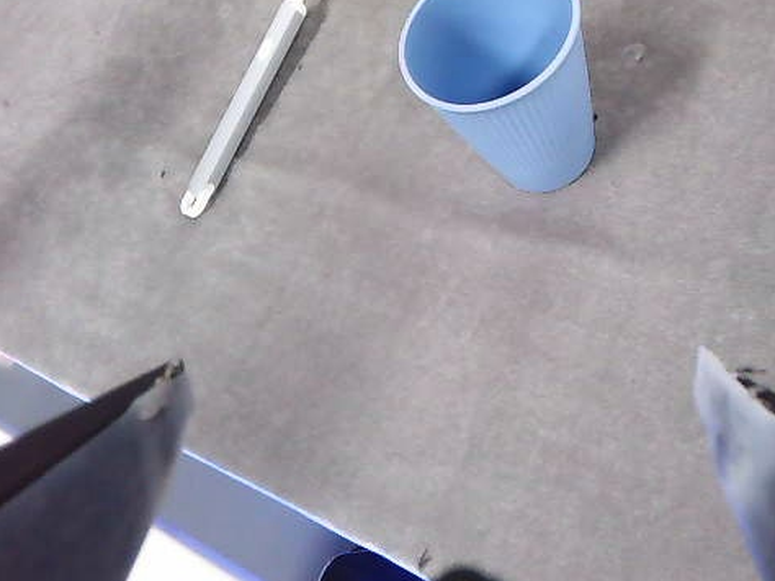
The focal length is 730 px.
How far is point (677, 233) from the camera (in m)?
0.369
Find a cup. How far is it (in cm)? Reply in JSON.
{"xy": [504, 71], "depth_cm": 40.0}
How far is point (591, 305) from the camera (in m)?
0.370
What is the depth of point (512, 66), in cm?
39.8
